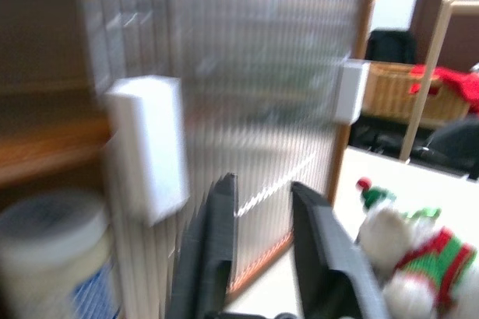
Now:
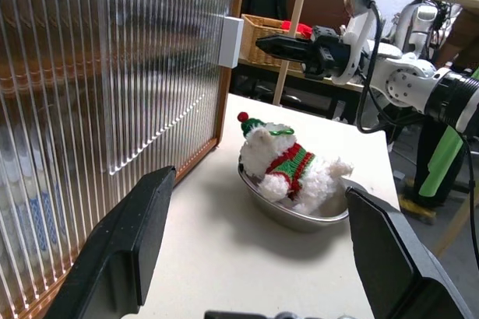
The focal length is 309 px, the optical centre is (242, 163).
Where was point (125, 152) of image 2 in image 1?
hidden
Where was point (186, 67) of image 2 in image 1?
[294, 121]
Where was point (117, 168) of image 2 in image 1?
hidden
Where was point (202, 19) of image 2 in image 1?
[316, 66]
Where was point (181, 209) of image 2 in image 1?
[276, 295]
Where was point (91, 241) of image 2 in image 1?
on the gripper
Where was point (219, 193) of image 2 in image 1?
hidden
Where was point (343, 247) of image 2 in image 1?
out of view
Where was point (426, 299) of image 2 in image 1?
on the gripper
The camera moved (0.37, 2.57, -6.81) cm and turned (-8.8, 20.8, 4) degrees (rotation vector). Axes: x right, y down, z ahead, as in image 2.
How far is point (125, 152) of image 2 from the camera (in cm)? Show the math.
Same point in image 1: hidden, so can't triangulate
Depth ≈ 25.4 cm
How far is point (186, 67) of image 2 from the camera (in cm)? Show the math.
Same point in image 1: (294, 121)
Lens distortion: small
Without the rotation = (294, 121) rotated by (8.8, -20.8, -4) degrees = (175, 71)
Parallax in x = 175 - 186 = -11 px
Pixels from centre = 175 - 242 = -67 px
Depth = (focal length × move right - pixels from centre × move ahead) / parallax = (309 × 0.37 - (-67) × (-6.81)) / (-11) = (114.33 - 456.27) / (-11) = -341.94 / (-11) = 31.1 cm
